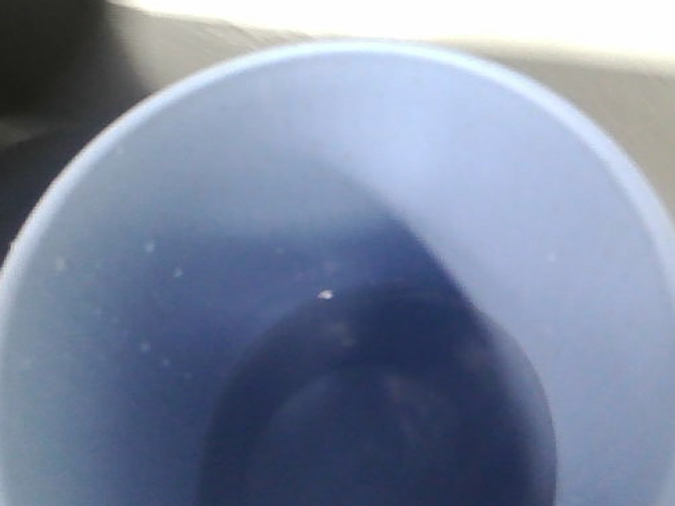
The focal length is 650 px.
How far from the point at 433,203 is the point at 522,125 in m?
0.03

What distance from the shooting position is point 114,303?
93mm

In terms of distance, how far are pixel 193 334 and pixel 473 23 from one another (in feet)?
1.20

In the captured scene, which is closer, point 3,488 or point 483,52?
point 3,488

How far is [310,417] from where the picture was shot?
0.13 meters

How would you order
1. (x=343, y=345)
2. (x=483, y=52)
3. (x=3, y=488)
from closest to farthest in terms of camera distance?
1. (x=3, y=488)
2. (x=343, y=345)
3. (x=483, y=52)

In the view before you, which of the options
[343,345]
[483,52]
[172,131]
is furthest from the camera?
[483,52]

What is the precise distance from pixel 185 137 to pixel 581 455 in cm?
7.2

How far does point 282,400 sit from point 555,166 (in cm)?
7.6

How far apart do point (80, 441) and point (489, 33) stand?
0.40m

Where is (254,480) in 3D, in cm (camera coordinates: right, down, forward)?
(-1.6, 4.4, 12.7)

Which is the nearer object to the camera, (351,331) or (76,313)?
(76,313)

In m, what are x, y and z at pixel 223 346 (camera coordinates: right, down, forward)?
(-0.021, 0.017, 0.122)

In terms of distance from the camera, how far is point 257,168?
10.1 cm

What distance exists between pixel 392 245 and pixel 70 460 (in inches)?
2.55

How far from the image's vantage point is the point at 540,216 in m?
0.09

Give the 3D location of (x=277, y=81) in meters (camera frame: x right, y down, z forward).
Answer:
(-0.008, -0.024, 0.089)

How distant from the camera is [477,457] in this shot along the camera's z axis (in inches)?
4.94

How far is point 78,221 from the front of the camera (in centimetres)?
8.5

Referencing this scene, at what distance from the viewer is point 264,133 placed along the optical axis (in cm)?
9.6

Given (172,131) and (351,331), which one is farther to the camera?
(351,331)

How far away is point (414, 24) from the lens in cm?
43.8

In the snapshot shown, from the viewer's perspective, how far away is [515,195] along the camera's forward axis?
0.10m
